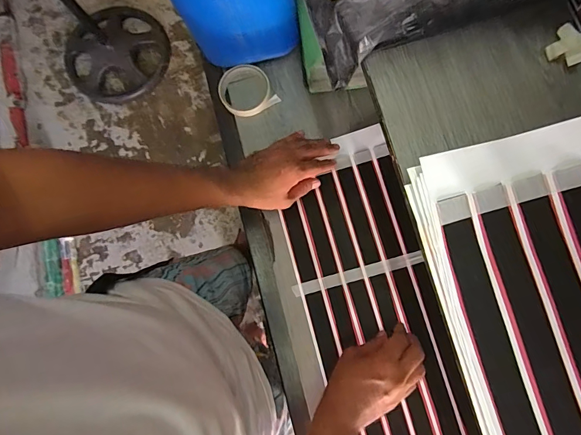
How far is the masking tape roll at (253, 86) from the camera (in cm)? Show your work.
Opposite edges: (231, 67), (258, 114)
Real size ~ 9.3 cm
Size in the image = sqrt((258 - 231)**2 + (114 - 67)**2) = 54 px
Focal length ~ 390 px
Distance = focal length * real size / size in the image = 390 * 9.3 / 54 = 67.2 cm
